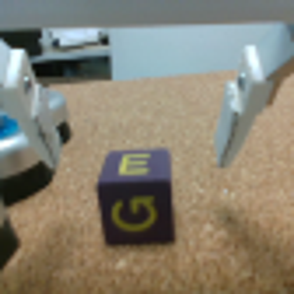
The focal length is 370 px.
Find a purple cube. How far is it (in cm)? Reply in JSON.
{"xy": [138, 194], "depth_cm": 16.9}
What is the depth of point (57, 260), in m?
0.17
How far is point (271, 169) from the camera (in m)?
0.24
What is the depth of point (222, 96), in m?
0.41
